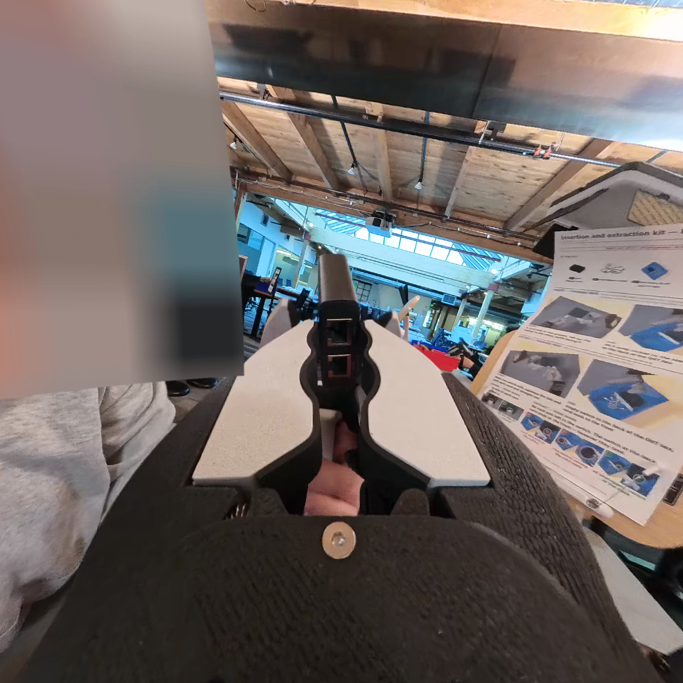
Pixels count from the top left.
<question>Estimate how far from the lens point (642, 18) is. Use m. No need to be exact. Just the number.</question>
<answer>1.5</answer>
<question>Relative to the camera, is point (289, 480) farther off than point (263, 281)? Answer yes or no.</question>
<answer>No.</answer>
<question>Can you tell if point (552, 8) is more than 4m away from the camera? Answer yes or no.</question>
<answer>No.</answer>
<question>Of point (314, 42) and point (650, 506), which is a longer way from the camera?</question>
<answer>point (314, 42)</answer>
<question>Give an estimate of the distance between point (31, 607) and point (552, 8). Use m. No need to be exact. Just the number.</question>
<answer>2.9</answer>
